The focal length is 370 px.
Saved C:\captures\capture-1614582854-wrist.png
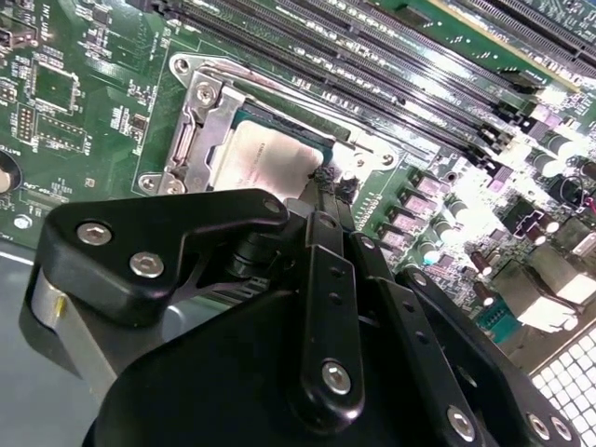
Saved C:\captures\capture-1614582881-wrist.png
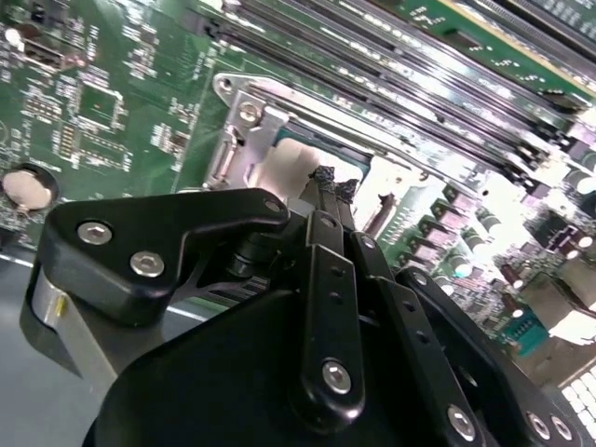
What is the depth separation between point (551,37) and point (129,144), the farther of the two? 27 millimeters
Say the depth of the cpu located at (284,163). 156 millimeters
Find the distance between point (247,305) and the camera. 79 millimeters
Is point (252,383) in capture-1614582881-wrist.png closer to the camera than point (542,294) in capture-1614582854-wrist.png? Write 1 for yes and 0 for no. 1
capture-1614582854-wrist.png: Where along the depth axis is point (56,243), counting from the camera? 67 millimeters
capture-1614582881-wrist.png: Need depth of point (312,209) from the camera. 136 millimeters
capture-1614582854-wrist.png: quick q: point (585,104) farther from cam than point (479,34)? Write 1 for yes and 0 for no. 1
